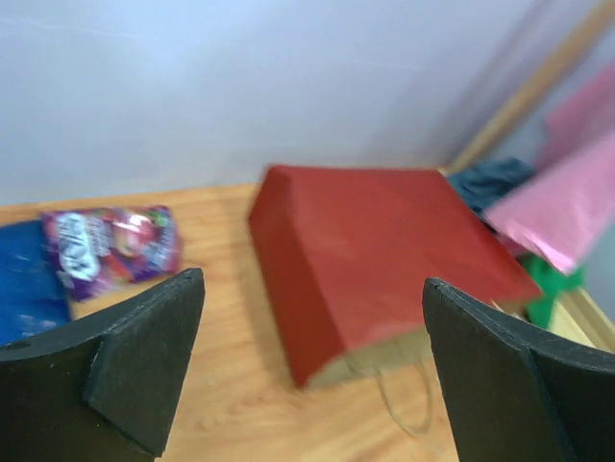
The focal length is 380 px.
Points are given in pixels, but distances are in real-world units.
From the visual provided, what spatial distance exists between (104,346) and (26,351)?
0.015m

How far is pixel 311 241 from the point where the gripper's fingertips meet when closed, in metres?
0.291

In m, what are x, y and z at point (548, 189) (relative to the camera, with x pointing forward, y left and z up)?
(0.468, -0.296, 0.057)

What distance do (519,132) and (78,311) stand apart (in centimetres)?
85.3

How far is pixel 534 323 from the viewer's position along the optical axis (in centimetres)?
64.9

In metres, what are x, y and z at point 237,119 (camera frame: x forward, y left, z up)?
(0.516, 0.104, 0.158)

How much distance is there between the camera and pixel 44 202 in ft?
1.585

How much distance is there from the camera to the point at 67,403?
0.068m

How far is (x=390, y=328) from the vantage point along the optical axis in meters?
0.389

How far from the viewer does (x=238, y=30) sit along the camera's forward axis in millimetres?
412

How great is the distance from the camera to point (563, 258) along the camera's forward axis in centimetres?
46.9

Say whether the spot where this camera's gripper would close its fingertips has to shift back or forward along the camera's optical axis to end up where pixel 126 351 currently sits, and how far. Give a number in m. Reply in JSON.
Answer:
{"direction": "back", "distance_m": 0.060}

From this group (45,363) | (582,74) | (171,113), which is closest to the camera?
(45,363)

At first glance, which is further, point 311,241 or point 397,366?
point 397,366

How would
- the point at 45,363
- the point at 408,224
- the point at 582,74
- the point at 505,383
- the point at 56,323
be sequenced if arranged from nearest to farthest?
the point at 45,363
the point at 505,383
the point at 56,323
the point at 408,224
the point at 582,74

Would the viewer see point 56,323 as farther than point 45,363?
Yes

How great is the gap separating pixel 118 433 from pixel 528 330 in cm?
10.0

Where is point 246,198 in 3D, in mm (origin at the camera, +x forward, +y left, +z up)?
(613, 109, 58)

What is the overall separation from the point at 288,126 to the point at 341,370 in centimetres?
35.5

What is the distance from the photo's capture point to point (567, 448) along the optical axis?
6.7 centimetres

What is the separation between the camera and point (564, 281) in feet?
2.253

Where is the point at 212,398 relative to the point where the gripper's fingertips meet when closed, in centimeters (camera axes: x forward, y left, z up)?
(26.9, 11.2, -16.5)

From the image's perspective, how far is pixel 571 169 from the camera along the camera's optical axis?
0.445 m

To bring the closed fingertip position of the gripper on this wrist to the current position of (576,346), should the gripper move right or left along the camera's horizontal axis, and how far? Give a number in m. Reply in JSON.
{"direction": "right", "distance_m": 0.058}

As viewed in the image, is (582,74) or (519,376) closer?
(519,376)

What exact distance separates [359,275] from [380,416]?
0.629ft

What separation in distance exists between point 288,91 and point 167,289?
45.0cm
